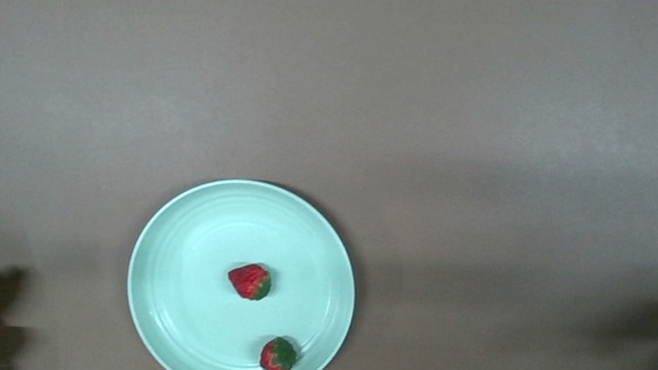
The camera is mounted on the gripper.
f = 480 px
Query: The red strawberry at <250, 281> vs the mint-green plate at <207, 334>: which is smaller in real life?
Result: red strawberry
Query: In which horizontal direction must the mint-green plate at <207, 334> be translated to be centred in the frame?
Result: right
